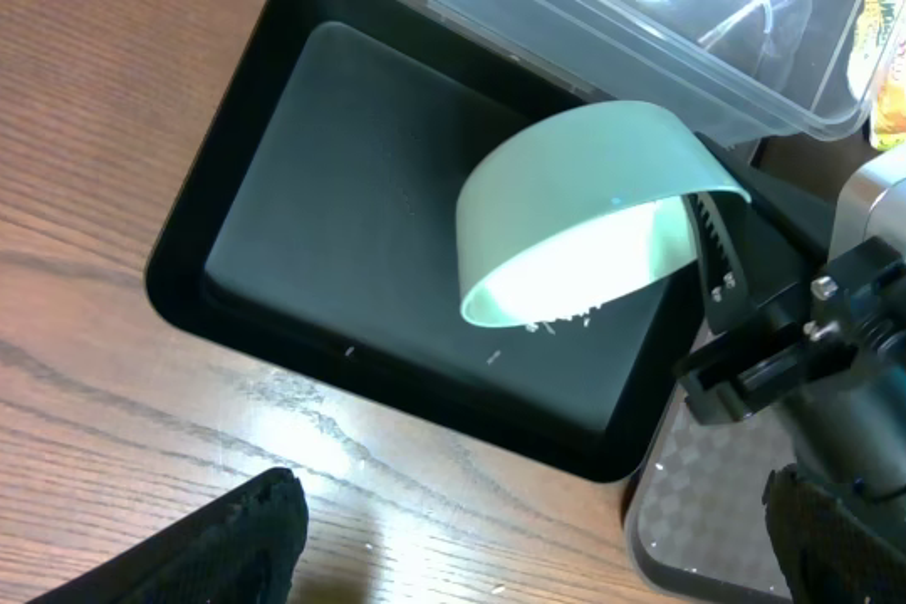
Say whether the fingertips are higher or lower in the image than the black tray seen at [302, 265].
lower

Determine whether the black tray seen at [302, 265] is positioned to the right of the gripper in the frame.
no

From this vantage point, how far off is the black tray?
11.8 inches

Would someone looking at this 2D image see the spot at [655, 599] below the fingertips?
yes

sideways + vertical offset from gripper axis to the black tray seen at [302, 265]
5.0 inches to the left, then 1.6 inches down

